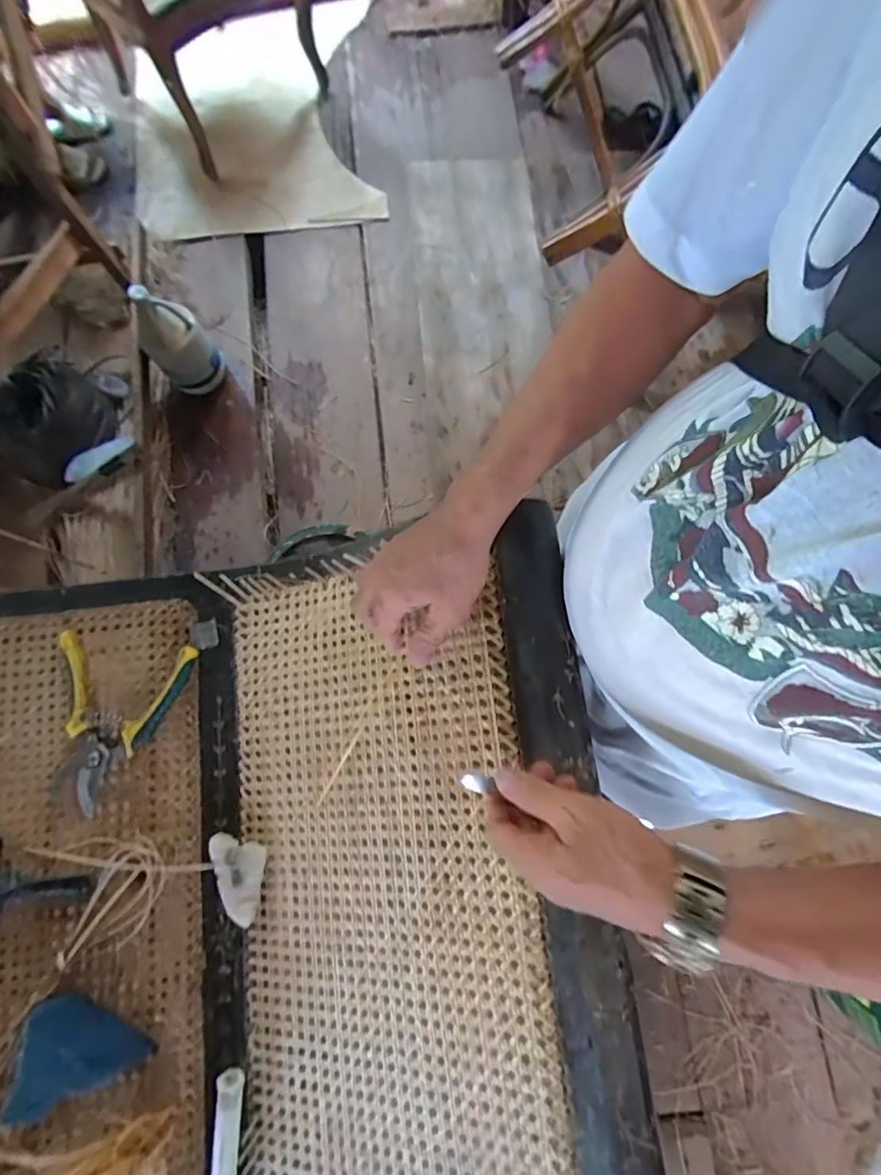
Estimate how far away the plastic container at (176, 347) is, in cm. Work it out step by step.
Edge pixels: (129, 286), (215, 389)
Real span across the view ≈ 34.6 cm
Span in pixels = √((215 - 129)² + (389 - 286)²) = 134 px
Focal length ≈ 500 px
Depth = focal length · real span / span in pixels = 500 · 34.6 / 134 = 129.1 cm
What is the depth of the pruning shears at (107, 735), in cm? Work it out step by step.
Edge pixels: (79, 635), (80, 814)
Real span across the view ≈ 18.7 cm
Span in pixels = √((80 - 79)² + (814 - 635)²) = 179 px
Depth = focal length · real span / span in pixels = 500 · 18.7 / 179 = 52.2 cm
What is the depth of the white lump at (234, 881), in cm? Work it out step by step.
Edge pixels: (253, 842), (241, 929)
Real span across the view ≈ 8.6 cm
Span in pixels = √((253 - 241)² + (929 - 842)²) = 88 px
Depth = focal length · real span / span in pixels = 500 · 8.6 / 88 = 48.9 cm
